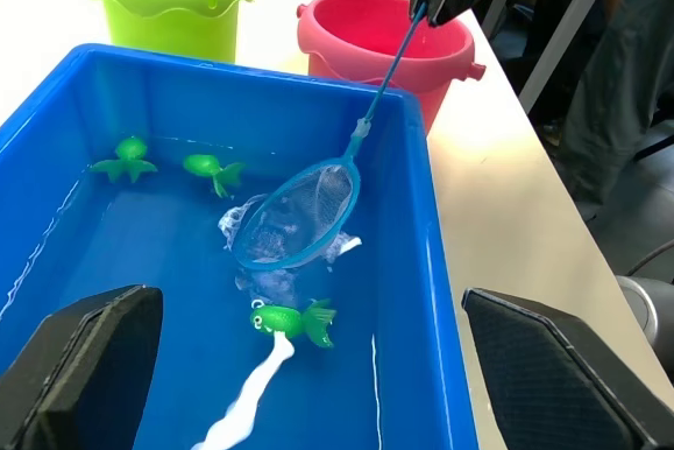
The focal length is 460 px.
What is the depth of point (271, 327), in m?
0.189
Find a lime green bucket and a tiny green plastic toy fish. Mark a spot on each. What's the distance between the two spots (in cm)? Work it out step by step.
Lime green bucket: pixel (193, 26), depth ≈ 28.0 cm
Tiny green plastic toy fish: pixel (201, 164), depth ≈ 25.2 cm
Gap in the image plane ≈ 9.4 cm
Depth gap = 28.0 − 25.2 = 2.8 cm
Total distance = √(gap in the image plane² + depth gap²) = √(9.4² + 2.8²) = 9.8 cm
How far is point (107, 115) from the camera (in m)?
0.247
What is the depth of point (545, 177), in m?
0.352
